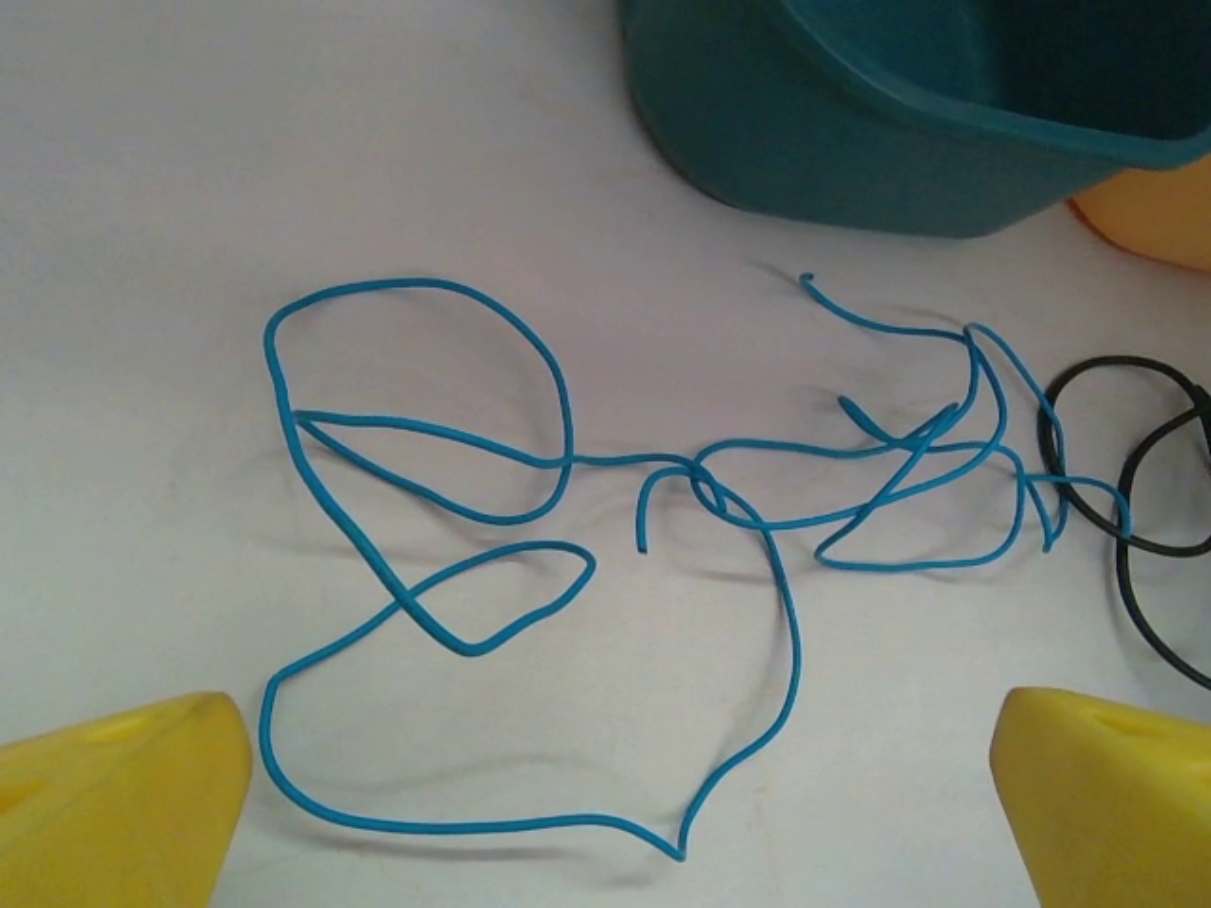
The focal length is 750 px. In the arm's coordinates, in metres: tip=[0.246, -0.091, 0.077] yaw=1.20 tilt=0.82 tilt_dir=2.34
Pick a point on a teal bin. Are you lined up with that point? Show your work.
Teal bin: at (939, 118)
Where the gripper would land if lowered vertically: (491, 707)
Offset right in the picture ≈ 0.069 m
Offset up in the picture ≈ 0.110 m
Picture right, in the arm's axes = (cos(yaw), sin(yaw)) = (cos(1.20), sin(1.20)) = (0.362, 0.932)
Picture up, in the arm's axes = (-sin(yaw), cos(yaw)) = (-0.932, 0.362)
Move = offset right × picture right + offset up × picture up = 0.069 × (0.362, 0.932) + 0.110 × (-0.932, 0.362) = (-0.078, 0.104) m
Goal = tip + move = (0.246, -0.091) + (-0.078, 0.104) = (0.168, 0.013) m
Length of the move = √((-0.078)² + 0.104²) = 0.130 m
Lined up (within 0.02 m)? 0.130 ≥ 0.02, so no
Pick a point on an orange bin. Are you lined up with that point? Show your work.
Orange bin: at (1155, 212)
Where the gripper would land if lowered vertically: (491, 707)
Offset right in the picture ≈ 0.204 m
Offset up in the picture ≈ 0.145 m
Picture right, in the arm's axes = (cos(yaw), sin(yaw)) = (cos(1.20), sin(1.20)) = (0.362, 0.932)
Picture up, in the arm's axes = (-sin(yaw), cos(yaw)) = (-0.932, 0.362)
Move = offset right × picture right + offset up × picture up = 0.204 × (0.362, 0.932) + 0.145 × (-0.932, 0.362) = (-0.061, 0.243) m
Goal = tip + move = (0.246, -0.091) + (-0.061, 0.243) = (0.185, 0.152) m
Length of the move = √((-0.061)² + 0.243²) = 0.251 m
Lined up (within 0.02 m)? 0.251 ≥ 0.02, so no
